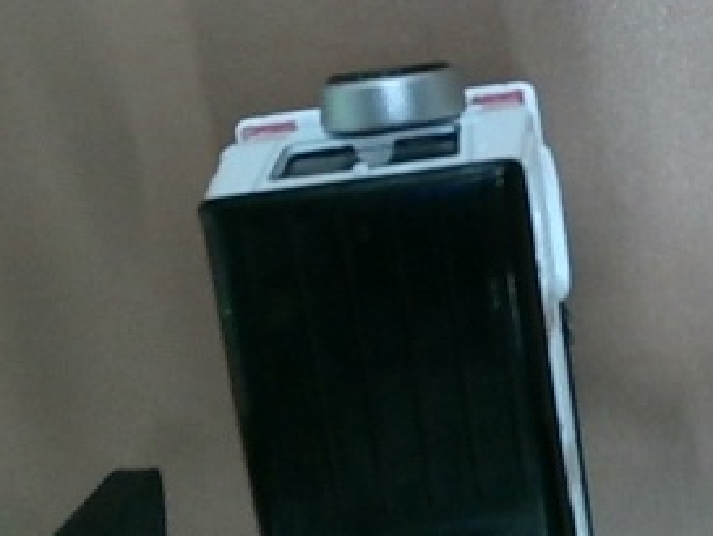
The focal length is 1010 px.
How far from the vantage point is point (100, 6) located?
0.18m

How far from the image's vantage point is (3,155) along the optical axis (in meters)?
0.19

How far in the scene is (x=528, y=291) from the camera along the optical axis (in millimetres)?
125

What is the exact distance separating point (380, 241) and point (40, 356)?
0.309 feet

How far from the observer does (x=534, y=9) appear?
0.17 m

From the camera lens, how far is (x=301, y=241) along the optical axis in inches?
5.01

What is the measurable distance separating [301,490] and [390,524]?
12 millimetres

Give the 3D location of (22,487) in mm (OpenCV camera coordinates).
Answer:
(-60, 39, 204)

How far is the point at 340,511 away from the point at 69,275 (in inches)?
3.17

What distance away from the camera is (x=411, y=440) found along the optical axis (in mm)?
132

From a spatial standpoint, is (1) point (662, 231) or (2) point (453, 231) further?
(1) point (662, 231)

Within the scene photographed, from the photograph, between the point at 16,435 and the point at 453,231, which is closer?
the point at 453,231

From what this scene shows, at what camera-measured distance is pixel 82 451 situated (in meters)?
0.20

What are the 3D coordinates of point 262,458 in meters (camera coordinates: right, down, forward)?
(-0.011, 0.024, 0.136)

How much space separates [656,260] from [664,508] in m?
0.05

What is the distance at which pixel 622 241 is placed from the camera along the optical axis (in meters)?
0.18

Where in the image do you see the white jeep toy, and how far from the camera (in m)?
(387,390), 0.130 m
